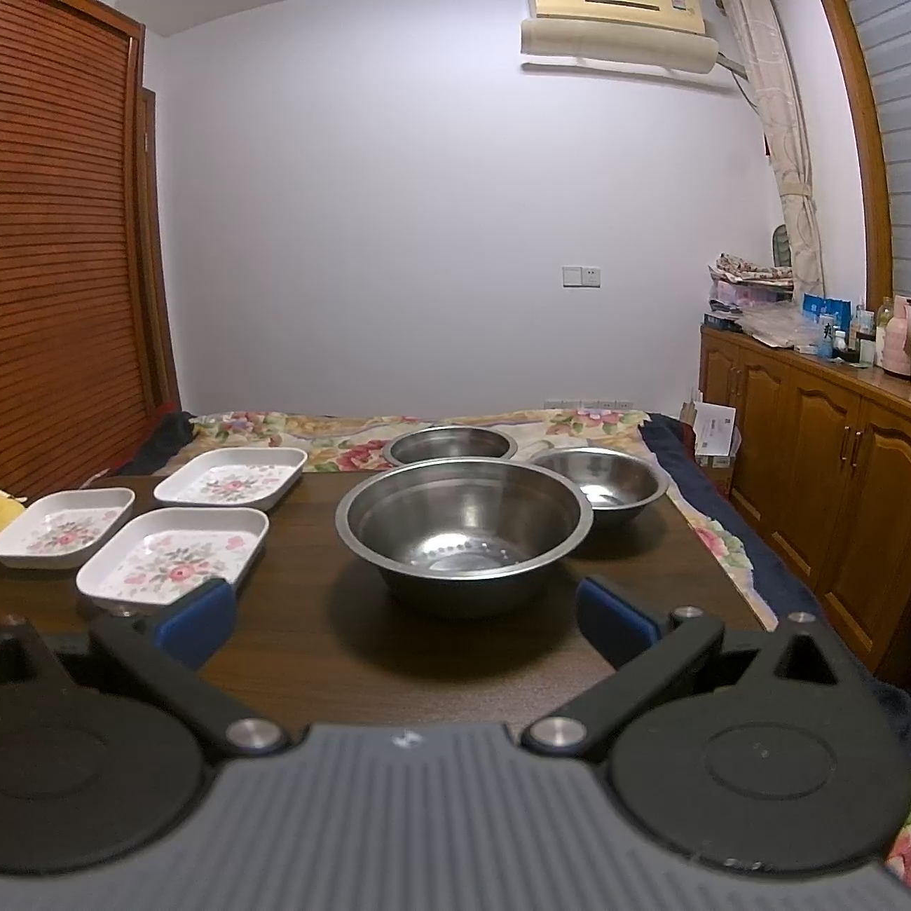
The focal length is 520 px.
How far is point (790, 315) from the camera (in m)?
1.572
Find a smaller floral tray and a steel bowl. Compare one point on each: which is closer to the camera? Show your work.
Smaller floral tray: at (65, 526), depth ≈ 48.0 cm
Steel bowl: at (467, 539), depth ≈ 41.8 cm
Compare the depths: 41.8 < 48.0
Closer: steel bowl
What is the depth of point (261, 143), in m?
2.017
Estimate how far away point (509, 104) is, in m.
1.849
